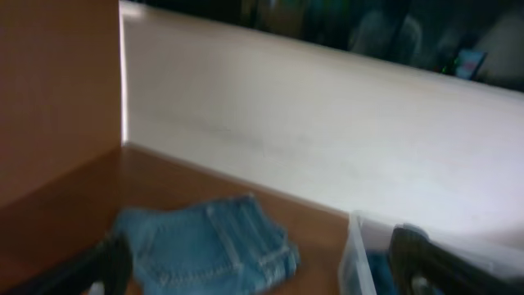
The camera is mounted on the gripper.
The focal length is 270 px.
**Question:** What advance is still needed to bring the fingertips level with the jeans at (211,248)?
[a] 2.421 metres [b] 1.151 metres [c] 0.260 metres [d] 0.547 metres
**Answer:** [c]

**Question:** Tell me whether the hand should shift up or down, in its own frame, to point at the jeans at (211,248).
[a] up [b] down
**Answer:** [b]

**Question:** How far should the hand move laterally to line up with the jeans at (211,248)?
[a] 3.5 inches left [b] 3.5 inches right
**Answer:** [a]

